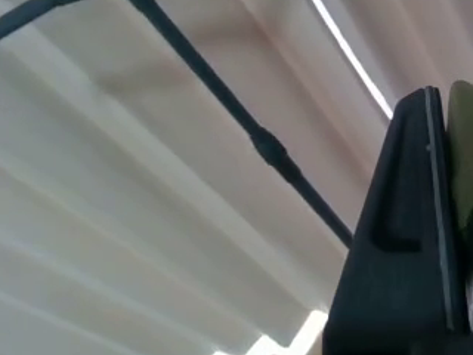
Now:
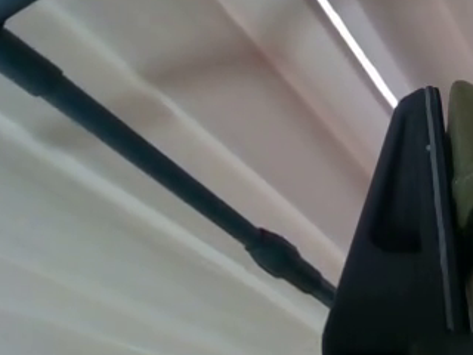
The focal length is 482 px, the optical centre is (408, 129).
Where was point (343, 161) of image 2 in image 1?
[319, 120]
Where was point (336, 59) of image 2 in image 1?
[315, 32]
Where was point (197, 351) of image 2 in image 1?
[189, 304]
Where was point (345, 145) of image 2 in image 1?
[321, 106]
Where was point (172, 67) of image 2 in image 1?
[195, 32]
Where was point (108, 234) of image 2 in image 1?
[127, 178]
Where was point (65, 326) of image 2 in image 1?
[78, 271]
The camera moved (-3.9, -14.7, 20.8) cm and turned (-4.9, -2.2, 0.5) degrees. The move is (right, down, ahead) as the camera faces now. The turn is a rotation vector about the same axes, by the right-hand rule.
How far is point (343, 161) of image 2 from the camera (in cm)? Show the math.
In image 1: (319, 120)
Lens distortion: small
With the camera's turn undone = (319, 120) rotated by (4.9, 2.2, -0.5) degrees = (337, 79)
Shift in y = 79 - 161 = -82 px
Pixels from centre = 79 - 129 = -50 px
Depth = (focal length * move down - pixels from centre * move ahead) / shift = (482 * (-14.7) - (-50) * 20.8) / (-82) = (-7085.4 - (-1040)) / (-82) = -6045.4 / (-82) = 73.7 cm
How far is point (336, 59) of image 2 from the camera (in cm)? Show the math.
In image 1: (315, 32)
Lens distortion: small
With the camera's turn undone = (315, 32) rotated by (4.9, 2.2, -0.5) degrees = (331, -10)
Shift in y = -10 - 59 = -69 px
Pixels from centre = -10 - 129 = -139 px
Depth = (focal length * move down - pixels from centre * move ahead) / shift = (482 * (-14.7) - (-139) * 20.8) / (-69) = (-7085.4 - (-2891.2)) / (-69) = -4194.2 / (-69) = 60.8 cm
